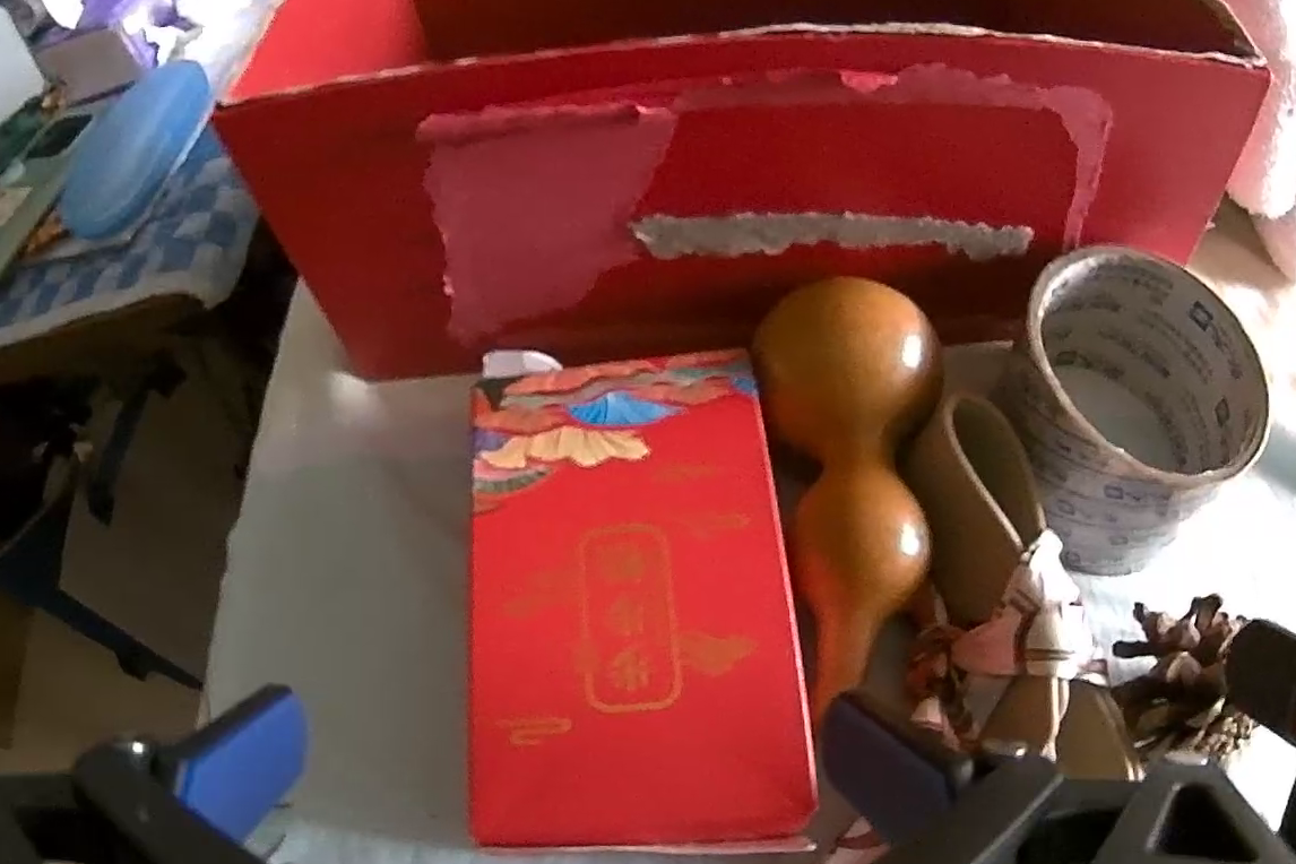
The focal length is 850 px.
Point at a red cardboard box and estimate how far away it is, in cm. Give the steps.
Pixel: (636, 667)
Endpoints: (471, 609), (789, 599)
Span in pixels = √((789 − 471)² + (609 − 599)²) = 318 px
True span ≈ 8.0 cm
Distance = focal length × true span ÷ span in pixels = 850 × 8.0 ÷ 318 = 21.4 cm
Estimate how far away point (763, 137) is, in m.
0.191
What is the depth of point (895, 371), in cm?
21.3
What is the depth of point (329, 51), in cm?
24.5
